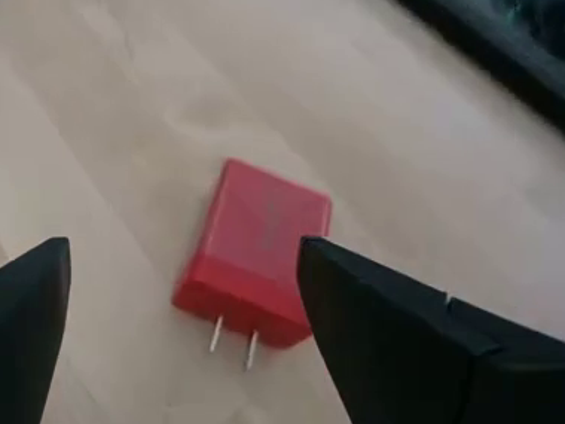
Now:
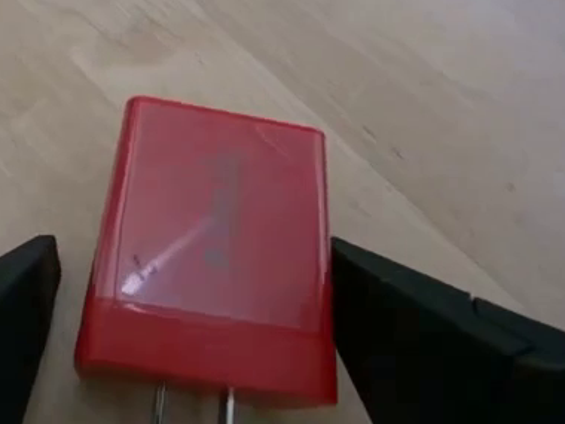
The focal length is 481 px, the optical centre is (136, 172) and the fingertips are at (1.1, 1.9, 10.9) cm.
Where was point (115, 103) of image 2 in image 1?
[188, 146]
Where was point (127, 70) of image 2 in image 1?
[195, 126]
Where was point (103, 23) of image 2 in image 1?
[180, 96]
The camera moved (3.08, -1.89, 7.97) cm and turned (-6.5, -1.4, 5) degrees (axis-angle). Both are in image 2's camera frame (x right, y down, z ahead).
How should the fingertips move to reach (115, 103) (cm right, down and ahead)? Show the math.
Match in image 1: (188, 146)
Lens distortion: small
Without the rotation = (188, 146) rotated by (6.5, 1.4, -5) degrees = (196, 86)
Disparity in x = 196 - 115 = 81 px
Pixels from centre = 196 - 136 = 60 px
Depth = (focal length * move right - pixels from centre * move ahead) / disparity = (481 * 3.08 - 60 * 7.97) / 81 = (1481.48 - 478.2) / 81 = 1003.28 / 81 = 12.4 cm
Right of the camera = (x - centre x) * depth / focal length = (115 - 136) * 12.4 / 481 = -0.5 cm
Down from the camera = (y - centre y) * depth / focal length = (103 - 172) * 12.4 / 481 = -1.8 cm
From the fingertips = (right, down, depth) - fingertips = (-0.5, -1.8, 12.4) - (1.1, 1.9, 10.9) = (-1.6, -3.7, 1.5) cm
Would closing now pinch that exact spot? no
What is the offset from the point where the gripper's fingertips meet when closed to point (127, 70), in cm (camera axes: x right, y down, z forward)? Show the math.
Match in image 1: (195, 126)
Lens distortion: small
Without the rotation = (195, 126) rotated by (6.5, 1.4, -5) degrees = (201, 64)
Disparity in x = 201 - 127 = 74 px
Pixels from centre = 201 - 136 = 65 px
Depth = (focal length * move right - pixels from centre * move ahead) / disparity = (481 * 3.08 - 65 * 7.97) / 74 = (1481.48 - 518.05) / 74 = 963.43 / 74 = 13.0 cm
Right of the camera = (x - centre x) * depth / focal length = (127 - 136) * 13.0 / 481 = -0.2 cm
Down from the camera = (y - centre y) * depth / focal length = (70 - 172) * 13.0 / 481 = -2.8 cm
From the fingertips = (right, down, depth) - fingertips = (-0.2, -2.8, 13.0) - (1.1, 1.9, 10.9) = (-1.3, -4.7, 2.1) cm
Would closing now pinch that exact spot? no
